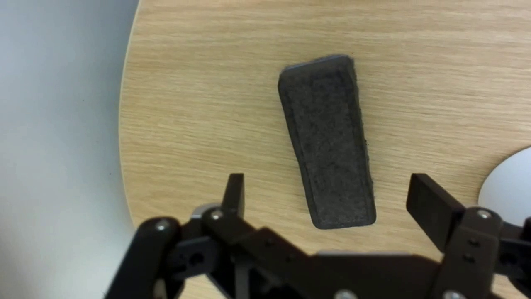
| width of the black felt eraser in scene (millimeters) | 50 |
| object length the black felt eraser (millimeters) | 132 |
